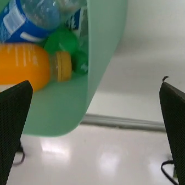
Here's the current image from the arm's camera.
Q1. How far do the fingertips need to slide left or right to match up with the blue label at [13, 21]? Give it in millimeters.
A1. 103mm to the left

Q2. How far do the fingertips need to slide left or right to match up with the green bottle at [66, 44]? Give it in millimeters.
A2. 51mm to the left

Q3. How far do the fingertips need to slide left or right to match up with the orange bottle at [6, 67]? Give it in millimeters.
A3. 106mm to the left

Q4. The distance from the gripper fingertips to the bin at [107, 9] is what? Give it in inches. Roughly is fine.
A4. around 4in

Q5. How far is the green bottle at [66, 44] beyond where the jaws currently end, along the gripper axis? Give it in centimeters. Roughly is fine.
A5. around 14cm

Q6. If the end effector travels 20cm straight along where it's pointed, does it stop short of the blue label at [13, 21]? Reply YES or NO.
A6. NO

